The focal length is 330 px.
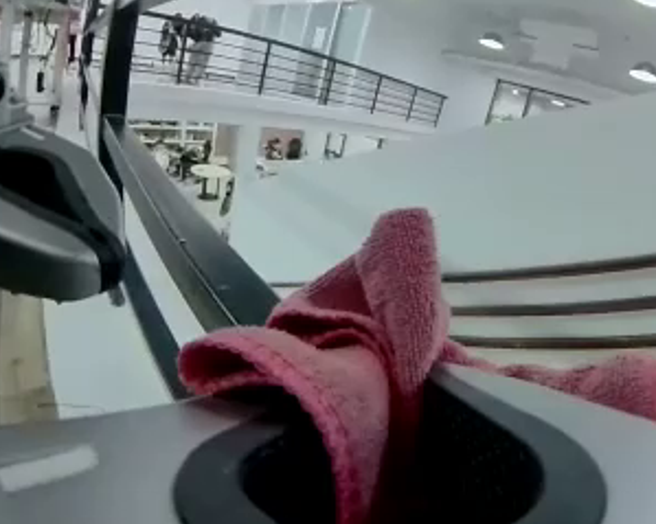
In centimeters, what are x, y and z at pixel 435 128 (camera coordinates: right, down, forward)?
(245.8, -313.4, 697.8)

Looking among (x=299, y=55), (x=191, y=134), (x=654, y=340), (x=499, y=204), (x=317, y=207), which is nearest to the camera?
(x=654, y=340)

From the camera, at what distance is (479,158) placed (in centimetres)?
134.5

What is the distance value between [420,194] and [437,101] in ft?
20.80

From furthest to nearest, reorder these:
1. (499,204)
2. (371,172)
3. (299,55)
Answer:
(299,55) → (371,172) → (499,204)

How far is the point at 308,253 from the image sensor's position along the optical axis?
8.169 ft

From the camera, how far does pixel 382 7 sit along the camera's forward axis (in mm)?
4599

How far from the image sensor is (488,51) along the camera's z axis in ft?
17.24

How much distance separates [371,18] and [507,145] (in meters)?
5.01

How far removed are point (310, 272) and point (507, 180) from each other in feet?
5.24

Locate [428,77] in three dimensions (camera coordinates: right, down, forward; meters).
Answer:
(2.116, -4.066, 6.280)

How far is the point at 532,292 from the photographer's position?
1256 millimetres

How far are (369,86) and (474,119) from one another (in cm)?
258.8

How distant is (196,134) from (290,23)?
11.838 feet

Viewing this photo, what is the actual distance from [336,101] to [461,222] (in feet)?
16.00

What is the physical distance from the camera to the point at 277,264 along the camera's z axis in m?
2.84

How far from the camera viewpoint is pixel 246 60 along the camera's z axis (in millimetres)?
4376

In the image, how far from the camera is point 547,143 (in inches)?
43.02

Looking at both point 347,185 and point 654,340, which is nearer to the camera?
point 654,340

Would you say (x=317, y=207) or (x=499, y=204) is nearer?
(x=499, y=204)

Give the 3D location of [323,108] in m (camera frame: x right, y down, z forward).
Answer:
(-0.141, -2.479, 5.037)

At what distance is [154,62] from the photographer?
371.2cm

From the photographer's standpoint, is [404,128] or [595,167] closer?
[595,167]
